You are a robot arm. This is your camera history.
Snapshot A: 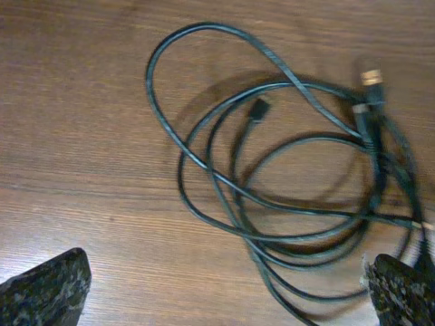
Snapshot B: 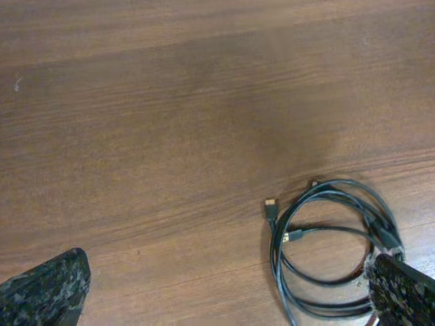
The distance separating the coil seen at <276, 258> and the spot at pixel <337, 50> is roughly thirty-three centimetres.
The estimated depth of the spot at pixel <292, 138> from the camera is forty-two centimetres.
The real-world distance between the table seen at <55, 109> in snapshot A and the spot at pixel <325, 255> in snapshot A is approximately thirty centimetres.
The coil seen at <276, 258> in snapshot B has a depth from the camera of thirty-seven centimetres.
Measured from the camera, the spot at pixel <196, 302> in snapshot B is thirty-seven centimetres away.
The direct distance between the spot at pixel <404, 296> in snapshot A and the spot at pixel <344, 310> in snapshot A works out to twenty-five centimetres.
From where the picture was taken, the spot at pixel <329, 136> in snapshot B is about forty-two centimetres away.
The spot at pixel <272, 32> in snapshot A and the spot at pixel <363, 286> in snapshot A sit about twenty-seven centimetres from each other.
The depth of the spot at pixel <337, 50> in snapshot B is forty-five centimetres.
